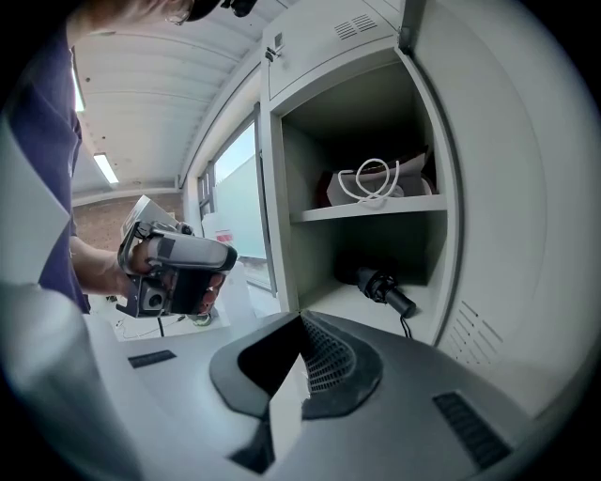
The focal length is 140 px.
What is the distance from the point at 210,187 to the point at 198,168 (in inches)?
23.41

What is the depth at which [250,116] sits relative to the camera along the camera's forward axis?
1.366m

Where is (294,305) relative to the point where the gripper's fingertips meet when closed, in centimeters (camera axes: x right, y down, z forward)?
(-0.7, 8.2, 16.8)

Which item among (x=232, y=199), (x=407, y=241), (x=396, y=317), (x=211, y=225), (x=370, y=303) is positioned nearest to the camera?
(x=396, y=317)

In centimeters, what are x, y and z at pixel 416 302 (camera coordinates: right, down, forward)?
(25.0, 13.5, 24.3)

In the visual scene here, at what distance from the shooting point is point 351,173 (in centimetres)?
25.4

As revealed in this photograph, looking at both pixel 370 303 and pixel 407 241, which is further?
pixel 407 241

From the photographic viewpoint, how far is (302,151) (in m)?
0.313

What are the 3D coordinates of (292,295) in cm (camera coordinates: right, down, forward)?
(-1.7, 11.1, 27.2)

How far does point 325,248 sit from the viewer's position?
386 millimetres

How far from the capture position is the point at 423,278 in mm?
328

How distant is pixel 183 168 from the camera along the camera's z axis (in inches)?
90.12

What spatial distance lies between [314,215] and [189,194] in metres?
3.359

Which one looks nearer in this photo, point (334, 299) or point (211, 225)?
point (334, 299)

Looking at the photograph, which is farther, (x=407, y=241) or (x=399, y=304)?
(x=407, y=241)

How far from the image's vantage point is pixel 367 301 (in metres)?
0.285

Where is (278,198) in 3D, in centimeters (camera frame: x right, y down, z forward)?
(-4.1, -7.3, 24.5)

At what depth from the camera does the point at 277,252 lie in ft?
0.853

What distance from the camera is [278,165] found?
24.1 cm

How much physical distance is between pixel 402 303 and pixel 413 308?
0.080ft

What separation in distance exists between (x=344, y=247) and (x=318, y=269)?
172 millimetres

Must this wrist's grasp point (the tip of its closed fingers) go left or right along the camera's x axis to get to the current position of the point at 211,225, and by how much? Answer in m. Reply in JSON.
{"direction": "left", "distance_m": 0.721}

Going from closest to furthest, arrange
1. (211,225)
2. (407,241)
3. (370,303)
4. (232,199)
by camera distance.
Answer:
(370,303)
(407,241)
(211,225)
(232,199)

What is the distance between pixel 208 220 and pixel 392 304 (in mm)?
1274

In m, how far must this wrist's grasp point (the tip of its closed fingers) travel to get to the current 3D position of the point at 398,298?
0.234

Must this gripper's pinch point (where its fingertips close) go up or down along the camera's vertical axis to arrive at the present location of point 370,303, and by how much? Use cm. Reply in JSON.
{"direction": "down", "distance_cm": 8.6}

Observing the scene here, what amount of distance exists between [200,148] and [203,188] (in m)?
0.990
